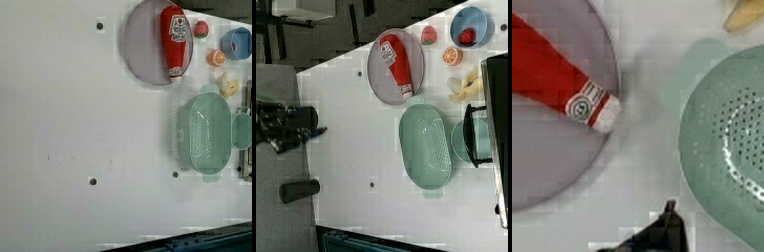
What's the depth to the spot at pixel (673, 113)?
roughly 0.583m

Need depth of the spot at pixel (728, 98) from the camera.
roughly 0.536m

What's the length of the vector from the spot at pixel (543, 105) to the spot at pixel (728, 98)?
roughly 0.179m

